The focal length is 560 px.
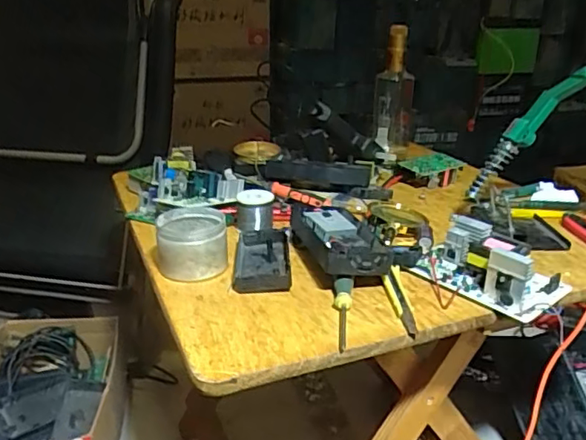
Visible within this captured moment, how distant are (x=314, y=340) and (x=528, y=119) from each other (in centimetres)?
42.7

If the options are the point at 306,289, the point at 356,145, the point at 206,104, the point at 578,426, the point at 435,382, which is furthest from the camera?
the point at 206,104

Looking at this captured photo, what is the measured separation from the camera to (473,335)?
725 millimetres

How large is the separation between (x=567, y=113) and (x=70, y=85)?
1.595 meters

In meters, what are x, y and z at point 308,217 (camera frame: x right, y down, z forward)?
(0.021, -0.003, 0.717)

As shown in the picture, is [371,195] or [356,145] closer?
[371,195]

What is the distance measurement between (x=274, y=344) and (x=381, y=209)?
321 mm

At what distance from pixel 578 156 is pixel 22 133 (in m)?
1.861

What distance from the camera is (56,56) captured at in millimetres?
1198

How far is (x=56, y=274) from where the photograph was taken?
123.7 cm

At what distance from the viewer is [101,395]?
1042 mm

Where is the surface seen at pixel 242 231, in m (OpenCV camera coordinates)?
(-0.069, 0.015, 0.752)

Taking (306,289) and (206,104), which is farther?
(206,104)

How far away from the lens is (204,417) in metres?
1.089

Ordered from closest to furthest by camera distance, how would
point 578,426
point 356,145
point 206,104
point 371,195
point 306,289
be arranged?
point 306,289, point 371,195, point 356,145, point 578,426, point 206,104

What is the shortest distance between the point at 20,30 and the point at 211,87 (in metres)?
0.482

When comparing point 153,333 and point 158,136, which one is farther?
point 153,333

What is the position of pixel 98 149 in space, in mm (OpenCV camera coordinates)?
(-412, -149, 1173)

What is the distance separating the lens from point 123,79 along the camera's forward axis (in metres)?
1.150

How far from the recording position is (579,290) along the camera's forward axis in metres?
0.640

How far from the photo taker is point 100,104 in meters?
1.170

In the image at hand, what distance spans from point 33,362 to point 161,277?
0.653 meters

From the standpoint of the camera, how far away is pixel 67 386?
3.531 ft
